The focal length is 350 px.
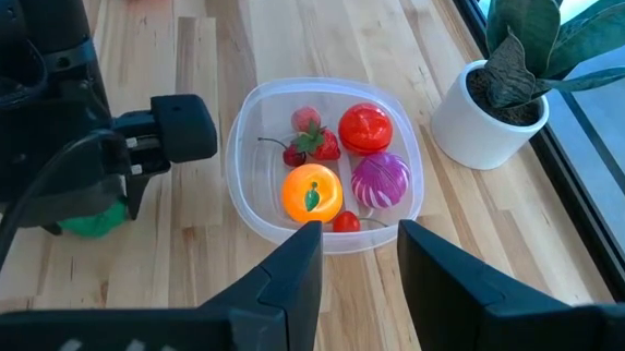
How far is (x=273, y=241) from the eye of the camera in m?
0.305

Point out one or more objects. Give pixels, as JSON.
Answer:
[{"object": "clear tupperware", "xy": [262, 124]}]

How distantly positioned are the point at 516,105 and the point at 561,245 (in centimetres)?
15.6

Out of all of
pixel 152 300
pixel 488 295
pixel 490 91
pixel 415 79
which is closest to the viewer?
pixel 488 295

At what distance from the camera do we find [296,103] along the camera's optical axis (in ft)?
1.194

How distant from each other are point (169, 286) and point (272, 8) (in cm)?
37.0

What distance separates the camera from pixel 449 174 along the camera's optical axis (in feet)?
1.251

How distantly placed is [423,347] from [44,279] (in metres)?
0.305

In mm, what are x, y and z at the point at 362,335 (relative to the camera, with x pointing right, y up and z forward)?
(41, -131, 287)

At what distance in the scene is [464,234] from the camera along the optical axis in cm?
34.8

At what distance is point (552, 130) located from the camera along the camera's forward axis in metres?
0.414

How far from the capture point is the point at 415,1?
534 mm

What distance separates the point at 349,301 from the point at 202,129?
0.604 feet

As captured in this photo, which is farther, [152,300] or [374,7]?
[374,7]

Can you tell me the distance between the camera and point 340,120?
0.355m

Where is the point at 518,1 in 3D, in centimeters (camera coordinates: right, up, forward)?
(14.7, 12.4, 24.4)

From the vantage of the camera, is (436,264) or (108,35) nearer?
(436,264)

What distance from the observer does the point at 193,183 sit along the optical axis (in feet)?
1.092
